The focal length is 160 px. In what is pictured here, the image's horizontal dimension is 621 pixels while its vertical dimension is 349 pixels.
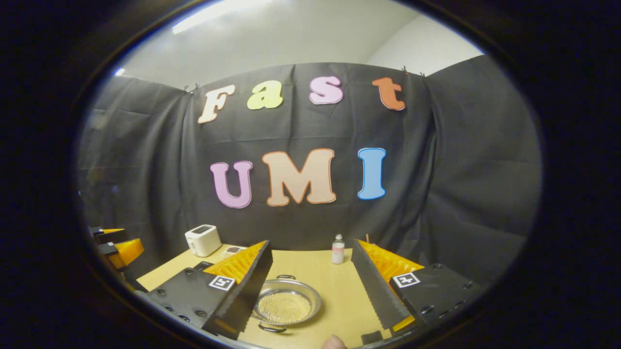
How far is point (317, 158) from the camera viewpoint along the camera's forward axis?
0.819 metres

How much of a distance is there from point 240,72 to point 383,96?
1.039 meters

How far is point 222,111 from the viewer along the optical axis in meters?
0.798

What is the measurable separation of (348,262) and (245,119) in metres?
1.081

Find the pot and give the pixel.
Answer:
[285,306]

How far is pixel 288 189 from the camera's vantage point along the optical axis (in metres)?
0.830

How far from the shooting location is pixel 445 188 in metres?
0.645

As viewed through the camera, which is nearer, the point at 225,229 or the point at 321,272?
the point at 321,272

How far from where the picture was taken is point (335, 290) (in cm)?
46.4

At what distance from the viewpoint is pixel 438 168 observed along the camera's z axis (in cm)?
70.8

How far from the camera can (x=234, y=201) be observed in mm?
824

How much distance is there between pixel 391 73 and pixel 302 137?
2.969 feet

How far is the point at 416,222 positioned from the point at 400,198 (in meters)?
0.254

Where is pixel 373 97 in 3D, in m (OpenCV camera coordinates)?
(0.394, -0.575, 0.799)

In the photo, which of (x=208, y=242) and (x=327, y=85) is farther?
(x=327, y=85)

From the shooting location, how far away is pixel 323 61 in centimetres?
86.7

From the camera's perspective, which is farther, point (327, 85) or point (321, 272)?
point (327, 85)

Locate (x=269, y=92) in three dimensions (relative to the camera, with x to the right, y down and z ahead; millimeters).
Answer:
(-267, -622, 833)
